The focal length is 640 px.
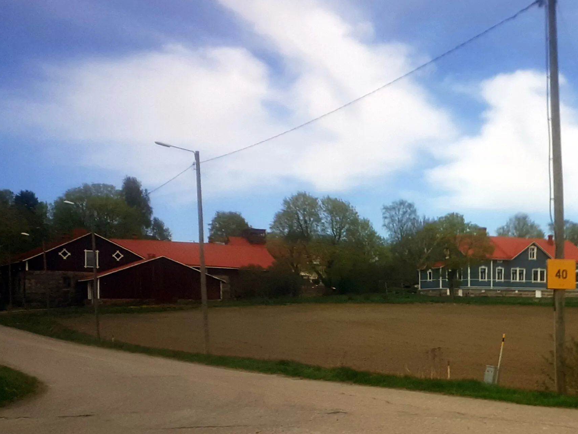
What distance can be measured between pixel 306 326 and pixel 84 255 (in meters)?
35.2

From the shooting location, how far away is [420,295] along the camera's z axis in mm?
69625

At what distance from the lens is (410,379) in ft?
51.8

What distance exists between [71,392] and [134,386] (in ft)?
4.81

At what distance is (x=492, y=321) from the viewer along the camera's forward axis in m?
43.2

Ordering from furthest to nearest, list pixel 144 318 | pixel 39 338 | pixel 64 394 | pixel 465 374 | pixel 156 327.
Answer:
pixel 144 318 > pixel 156 327 > pixel 39 338 > pixel 465 374 > pixel 64 394

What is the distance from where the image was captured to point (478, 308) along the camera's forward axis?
54228 mm

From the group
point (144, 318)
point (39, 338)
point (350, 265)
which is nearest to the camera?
point (39, 338)

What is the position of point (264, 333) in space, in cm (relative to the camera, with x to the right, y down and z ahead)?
(-140, 682, 3732)

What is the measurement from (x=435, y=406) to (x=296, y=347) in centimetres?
1823

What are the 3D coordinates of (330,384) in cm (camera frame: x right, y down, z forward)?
(102, 416, 1576)

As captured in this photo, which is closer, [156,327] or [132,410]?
[132,410]

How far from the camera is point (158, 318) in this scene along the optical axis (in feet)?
164

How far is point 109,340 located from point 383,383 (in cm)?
2243

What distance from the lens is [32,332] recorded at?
39236mm

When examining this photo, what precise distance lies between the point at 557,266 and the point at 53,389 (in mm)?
11632

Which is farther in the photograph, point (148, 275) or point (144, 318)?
point (148, 275)

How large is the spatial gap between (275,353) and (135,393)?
14045 millimetres

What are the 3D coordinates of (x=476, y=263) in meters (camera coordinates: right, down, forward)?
(21.32, 5.25, 72.01)

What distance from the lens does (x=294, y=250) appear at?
77.6 metres

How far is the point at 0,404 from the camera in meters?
12.6

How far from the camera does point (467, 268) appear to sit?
242 feet

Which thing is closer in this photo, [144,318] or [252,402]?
[252,402]
